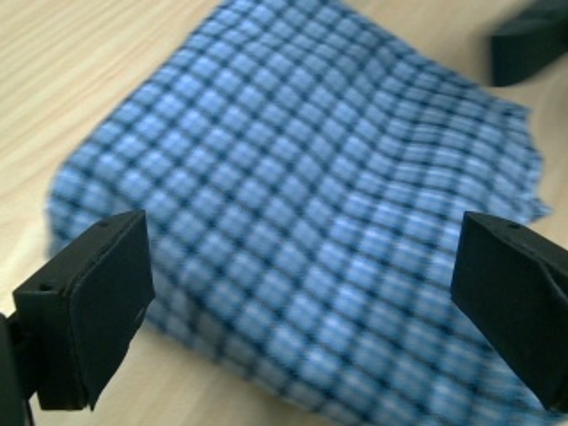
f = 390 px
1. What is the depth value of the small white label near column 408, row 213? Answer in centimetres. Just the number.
Not in view.
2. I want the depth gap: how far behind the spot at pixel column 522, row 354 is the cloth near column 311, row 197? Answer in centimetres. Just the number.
6.5
